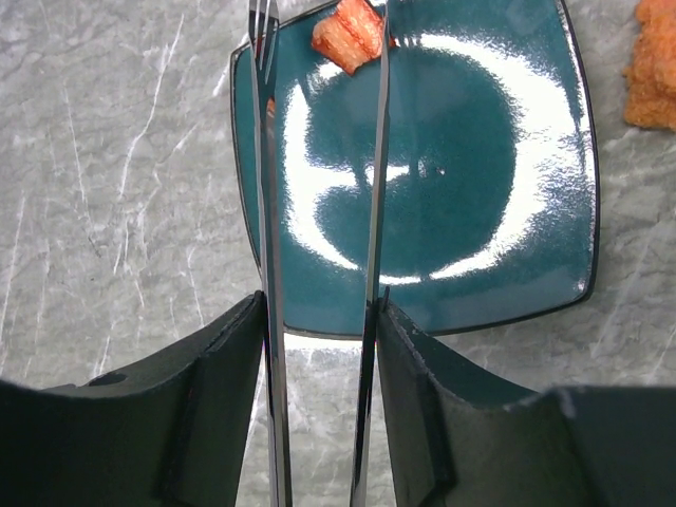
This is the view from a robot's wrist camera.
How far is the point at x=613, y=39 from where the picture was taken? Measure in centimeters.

Around 20.4 centimeters.

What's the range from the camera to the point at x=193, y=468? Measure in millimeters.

Around 78 millimeters.

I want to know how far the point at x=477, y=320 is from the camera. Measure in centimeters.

Around 21.6 centimeters.

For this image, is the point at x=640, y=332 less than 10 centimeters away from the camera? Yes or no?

No.

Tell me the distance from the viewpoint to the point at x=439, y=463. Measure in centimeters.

Around 6.0 centimeters.

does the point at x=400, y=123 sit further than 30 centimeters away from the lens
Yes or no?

No.

